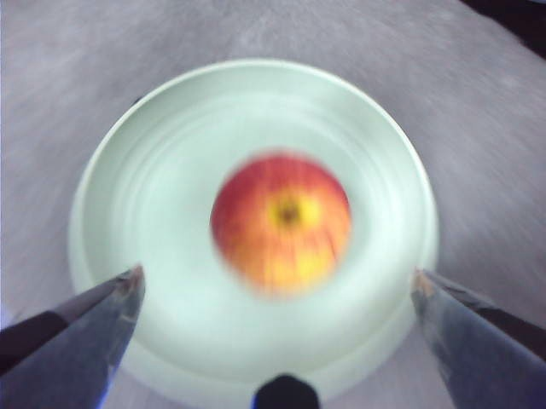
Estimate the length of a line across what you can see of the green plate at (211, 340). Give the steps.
True size: about 21.8 cm
Edge pixels: (69, 252), (436, 213)
Size in the image = sqrt((436 - 69)^2 + (252 - 213)^2) = 369 px
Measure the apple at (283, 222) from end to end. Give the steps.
True size: about 6.3 cm
Edge pixels: (234, 174), (332, 271)
Size in the image = sqrt((332 - 234)^2 + (271 - 174)^2) = 138 px
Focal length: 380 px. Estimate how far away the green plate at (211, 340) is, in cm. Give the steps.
Depth = focal length * true size / size in the image = 380 * 21.8 / 369 = 22.4 cm
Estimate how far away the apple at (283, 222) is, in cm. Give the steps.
Depth = focal length * true size / size in the image = 380 * 6.3 / 138 = 17.3 cm
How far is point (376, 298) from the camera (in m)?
0.216
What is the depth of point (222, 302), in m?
0.224
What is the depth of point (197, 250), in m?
0.233
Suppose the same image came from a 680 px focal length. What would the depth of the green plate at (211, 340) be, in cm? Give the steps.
Depth = focal length * true size / size in the image = 680 * 21.8 / 369 = 40.2 cm
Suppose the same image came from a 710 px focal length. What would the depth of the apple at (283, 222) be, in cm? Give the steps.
Depth = focal length * true size / size in the image = 710 * 6.3 / 138 = 32.4 cm
